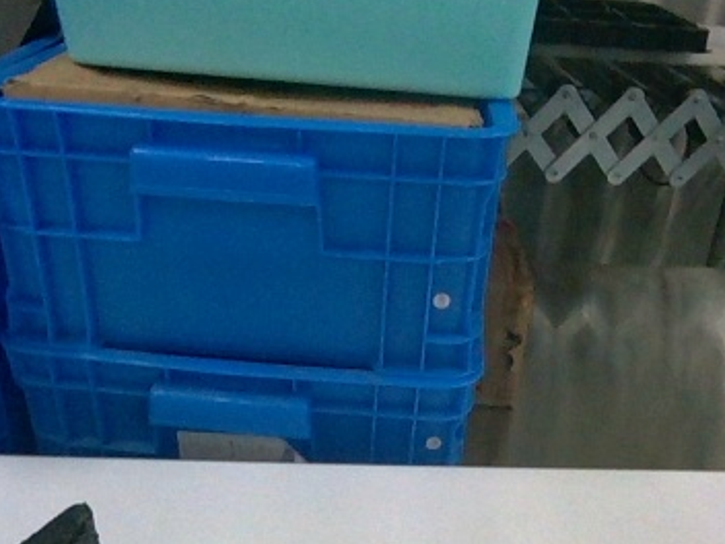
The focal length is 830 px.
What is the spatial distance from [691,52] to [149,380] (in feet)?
3.892

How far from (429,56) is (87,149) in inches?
8.14

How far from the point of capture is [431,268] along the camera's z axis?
0.488 m

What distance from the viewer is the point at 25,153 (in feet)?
1.540

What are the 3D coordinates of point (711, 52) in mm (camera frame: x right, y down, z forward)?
(589, -368, 1422)

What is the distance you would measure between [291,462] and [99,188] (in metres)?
0.214

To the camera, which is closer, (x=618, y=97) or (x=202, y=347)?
(x=202, y=347)

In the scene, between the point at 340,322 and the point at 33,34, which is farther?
the point at 33,34

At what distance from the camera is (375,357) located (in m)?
0.519

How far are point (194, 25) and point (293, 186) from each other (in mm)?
137

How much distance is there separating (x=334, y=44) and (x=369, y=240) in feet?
0.407

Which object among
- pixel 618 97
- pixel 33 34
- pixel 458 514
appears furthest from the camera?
pixel 618 97

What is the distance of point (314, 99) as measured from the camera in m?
0.528

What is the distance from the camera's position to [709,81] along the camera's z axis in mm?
1351

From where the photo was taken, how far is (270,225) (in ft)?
1.580

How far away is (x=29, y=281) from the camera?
509mm

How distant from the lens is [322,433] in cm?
53.7

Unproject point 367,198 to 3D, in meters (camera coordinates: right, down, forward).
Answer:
(0.003, -0.040, 0.473)

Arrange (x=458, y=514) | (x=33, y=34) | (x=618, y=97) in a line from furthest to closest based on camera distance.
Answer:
1. (x=618, y=97)
2. (x=33, y=34)
3. (x=458, y=514)

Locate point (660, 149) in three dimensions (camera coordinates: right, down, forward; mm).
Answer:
(479, -195, 1343)

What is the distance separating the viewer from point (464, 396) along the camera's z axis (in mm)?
527

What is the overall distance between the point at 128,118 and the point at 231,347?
0.153 m
